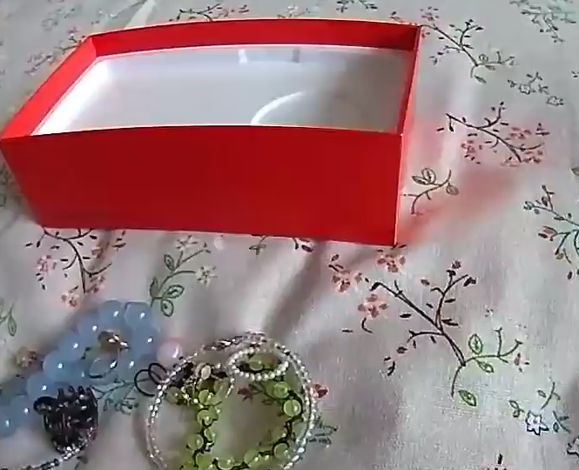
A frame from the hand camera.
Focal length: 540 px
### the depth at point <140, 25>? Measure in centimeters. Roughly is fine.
about 37cm

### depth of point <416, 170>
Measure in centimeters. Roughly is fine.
about 25cm

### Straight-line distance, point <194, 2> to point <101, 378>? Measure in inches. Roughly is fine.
about 11in

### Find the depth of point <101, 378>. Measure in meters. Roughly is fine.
about 0.20m

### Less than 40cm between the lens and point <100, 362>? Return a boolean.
true

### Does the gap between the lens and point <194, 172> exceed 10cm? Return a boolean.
true

